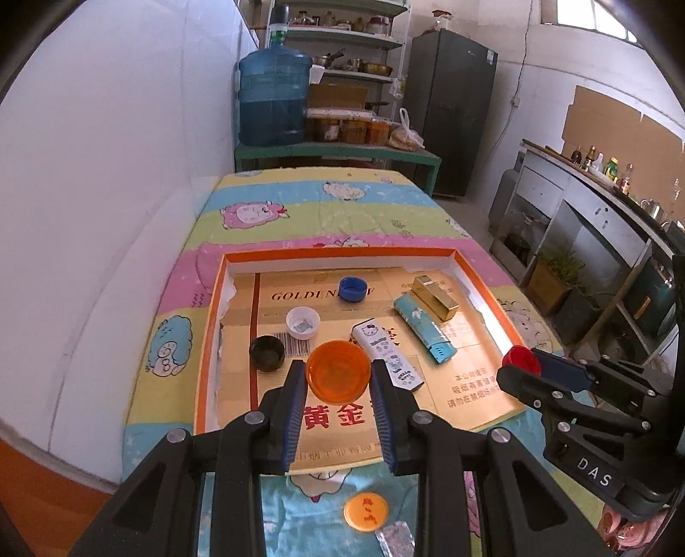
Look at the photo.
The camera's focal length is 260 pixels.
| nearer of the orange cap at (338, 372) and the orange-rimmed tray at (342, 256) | The orange cap. |
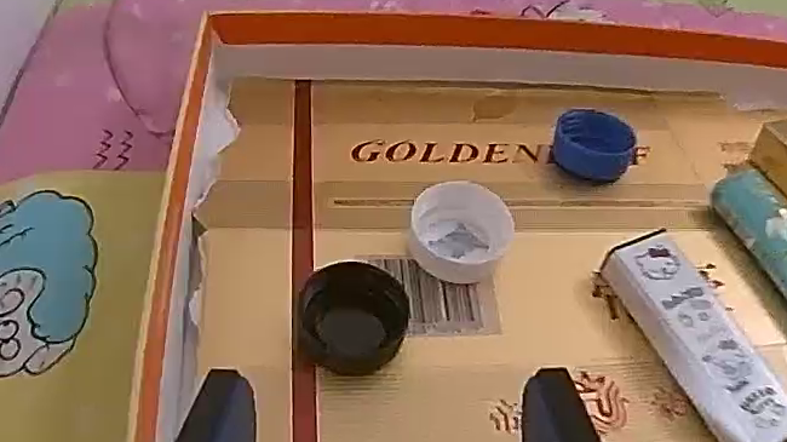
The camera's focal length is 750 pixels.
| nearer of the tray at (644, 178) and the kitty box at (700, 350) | The kitty box. |
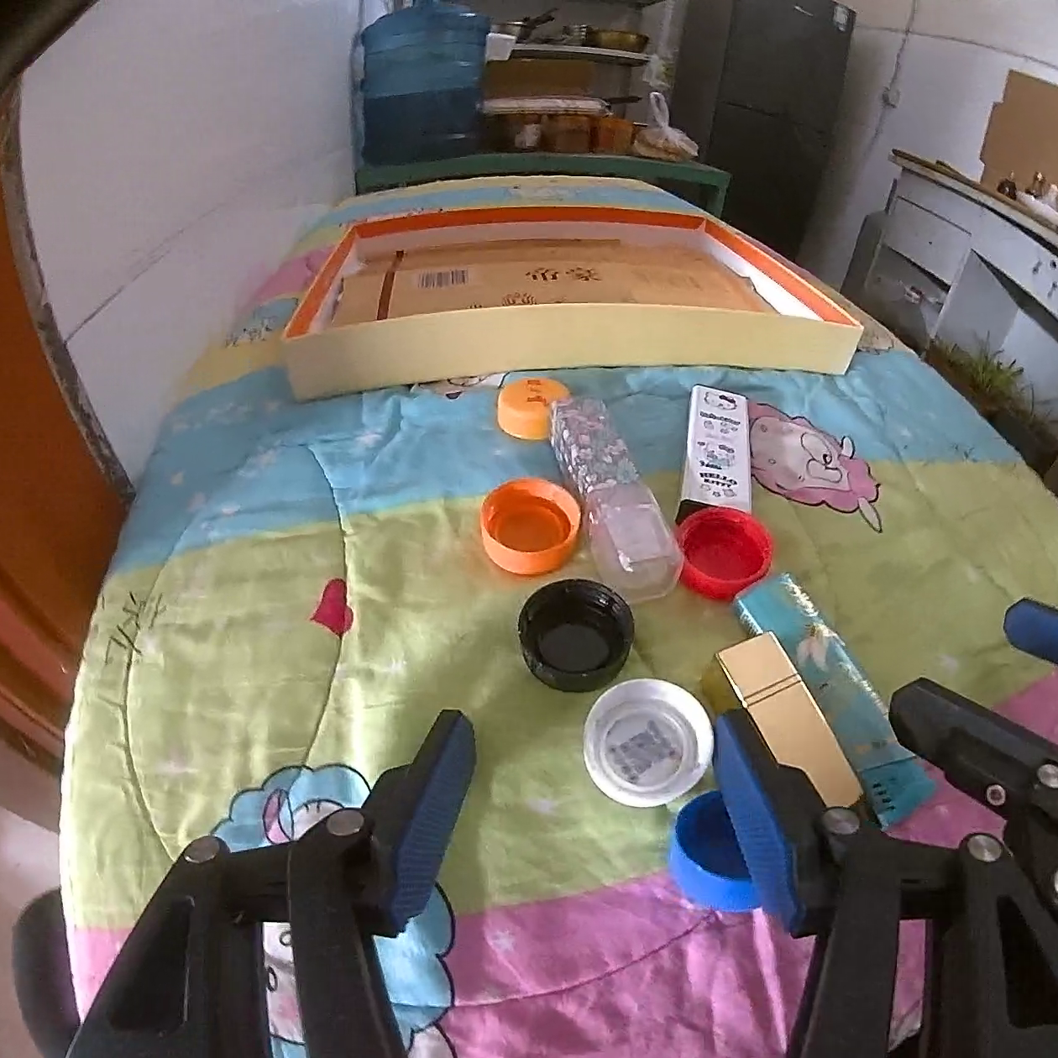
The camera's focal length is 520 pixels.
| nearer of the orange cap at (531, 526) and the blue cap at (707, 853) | The blue cap. |
